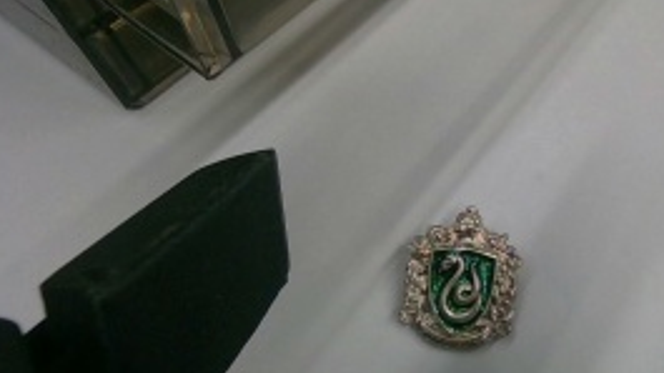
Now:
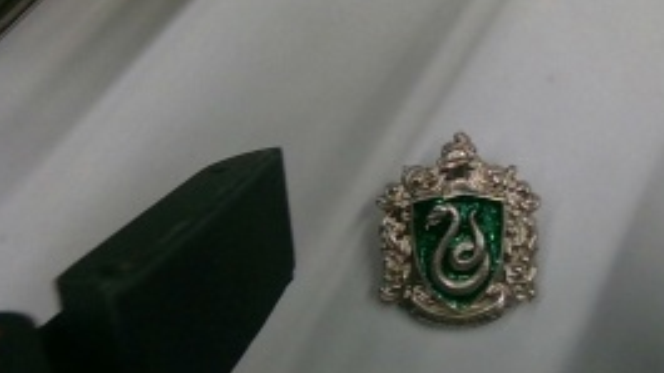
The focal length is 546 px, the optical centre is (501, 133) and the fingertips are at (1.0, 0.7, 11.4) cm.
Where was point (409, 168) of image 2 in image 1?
[433, 227]
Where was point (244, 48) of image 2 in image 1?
[321, 128]
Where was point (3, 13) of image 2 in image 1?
[158, 83]
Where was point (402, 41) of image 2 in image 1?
[435, 136]
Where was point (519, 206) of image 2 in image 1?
[507, 263]
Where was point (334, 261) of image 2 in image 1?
[368, 289]
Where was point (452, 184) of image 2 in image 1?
[461, 241]
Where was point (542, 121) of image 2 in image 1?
[530, 206]
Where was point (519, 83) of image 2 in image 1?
[517, 177]
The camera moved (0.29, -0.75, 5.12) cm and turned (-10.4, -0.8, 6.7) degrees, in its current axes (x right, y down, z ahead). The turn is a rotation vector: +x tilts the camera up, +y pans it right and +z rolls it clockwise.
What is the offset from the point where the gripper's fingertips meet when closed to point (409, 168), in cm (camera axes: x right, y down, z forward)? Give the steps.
Match in image 1: (433, 227)
Lens distortion: small
Corrected for the turn = (433, 227) rotated by (10.4, 0.8, -6.7) degrees = (447, 134)
Disparity in x = 447 - 409 = 38 px
Pixels from centre = 447 - 501 = -54 px
Depth = (focal length * move right - pixels from centre * move ahead) / disparity = (546 * 0.29 - (-54) * 5.12) / 38 = (158.34 - (-276.48)) / 38 = 434.82 / 38 = 11.4 cm
Right of the camera = (x - centre x) * depth / focal length = (409 - 501) * 11.4 / 546 = -1.9 cm
Down from the camera = (y - centre y) * depth / focal length = (168 - 133) * 11.4 / 546 = 0.7 cm
From the fingertips = (right, down, depth) - fingertips = (-1.9, 0.7, 11.4) - (1.0, 0.7, 11.4) = (-2.9, 0.0, 0.0) cm
Between the fingers? maybe
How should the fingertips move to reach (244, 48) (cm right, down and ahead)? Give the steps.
Match in image 1: (321, 128)
Lens distortion: small
Corrected for the turn = (321, 128) rotated by (10.4, 0.8, -6.7) degrees = (322, 49)
Disparity in x = 322 - 244 = 78 px
Pixels from centre = 322 - 501 = -179 px
Depth = (focal length * move right - pixels from centre * move ahead) / disparity = (546 * 0.29 - (-179) * 5.12) / 78 = (158.34 - (-916.48)) / 78 = 1074.82 / 78 = 13.8 cm
Right of the camera = (x - centre x) * depth / focal length = (244 - 501) * 13.8 / 546 = -6.5 cm
Down from the camera = (y - centre y) * depth / focal length = (48 - 133) * 13.8 / 546 = -2.1 cm
From the fingertips = (right, down, depth) - fingertips = (-6.5, -2.1, 13.8) - (1.0, 0.7, 11.4) = (-7.5, -2.8, 2.4) cm
Between the fingers? no
